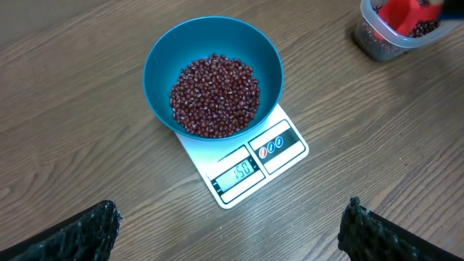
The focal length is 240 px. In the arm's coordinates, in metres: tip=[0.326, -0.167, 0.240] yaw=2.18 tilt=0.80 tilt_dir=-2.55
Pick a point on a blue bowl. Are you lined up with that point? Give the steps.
Blue bowl: at (161, 61)
Going straight down, the gripper lands at: (229, 215)
Offset right in the picture: about -0.092 m
Offset up in the picture: about 0.188 m
Picture right, in the arm's axes = (cos(yaw), sin(yaw)) = (cos(2.18), sin(2.18)) = (-0.572, 0.820)
Picture up, in the arm's axes = (-sin(yaw), cos(yaw)) = (-0.820, -0.572)
Move = offset right * picture right + offset up * picture up = -0.092 * (-0.572, 0.820) + 0.188 * (-0.820, -0.572) = (-0.102, -0.183) m
Target = tip + move = (0.326, -0.167) + (-0.102, -0.183) = (0.224, -0.350) m
Distance to move = sqrt((-0.102)^2 + (-0.183)^2) = 0.210 m
Lined up (within 0.02 m)? 0.210 >= 0.02, so no
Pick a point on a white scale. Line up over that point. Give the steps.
White scale: at (272, 148)
Going straight down, the gripper lands at: (229, 215)
Offset right in the picture: about 0.060 m
Offset up in the picture: about 0.093 m
Picture right, in the arm's axes = (cos(yaw), sin(yaw)) = (cos(2.18), sin(2.18)) = (-0.572, 0.820)
Picture up, in the arm's axes = (-sin(yaw), cos(yaw)) = (-0.820, -0.572)
Move = offset right * picture right + offset up * picture up = 0.060 * (-0.572, 0.820) + 0.093 * (-0.820, -0.572) = (-0.111, -0.004) m
Target = tip + move = (0.326, -0.167) + (-0.111, -0.004) = (0.215, -0.171) m
Distance to move = sqrt((-0.111)^2 + (-0.004)^2) = 0.111 m
Already lined up (within 0.02 m)? 0.111 >= 0.02, so no
